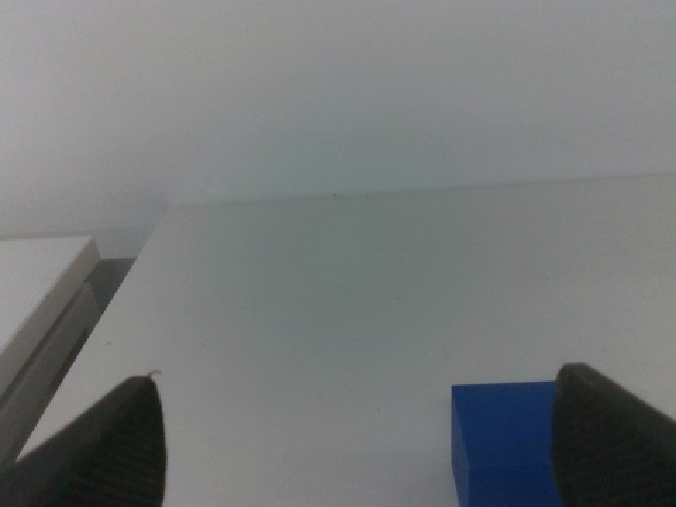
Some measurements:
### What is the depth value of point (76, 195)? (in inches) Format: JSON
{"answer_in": 25.3}

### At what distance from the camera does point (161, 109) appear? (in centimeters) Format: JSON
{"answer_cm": 59.7}

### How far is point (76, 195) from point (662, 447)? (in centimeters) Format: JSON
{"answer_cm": 64.2}

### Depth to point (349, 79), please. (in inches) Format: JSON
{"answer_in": 22.7}

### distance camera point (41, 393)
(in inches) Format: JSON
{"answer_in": 18.7}

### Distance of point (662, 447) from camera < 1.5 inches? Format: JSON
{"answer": false}

